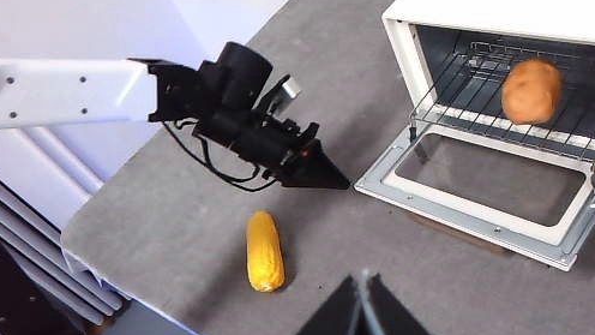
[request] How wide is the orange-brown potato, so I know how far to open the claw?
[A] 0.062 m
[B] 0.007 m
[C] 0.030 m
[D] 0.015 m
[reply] [A] 0.062 m
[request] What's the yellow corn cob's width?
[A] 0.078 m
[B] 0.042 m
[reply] [B] 0.042 m
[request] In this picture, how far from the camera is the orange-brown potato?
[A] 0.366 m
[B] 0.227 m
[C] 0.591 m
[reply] [C] 0.591 m
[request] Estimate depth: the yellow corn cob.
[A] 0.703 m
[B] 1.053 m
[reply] [A] 0.703 m
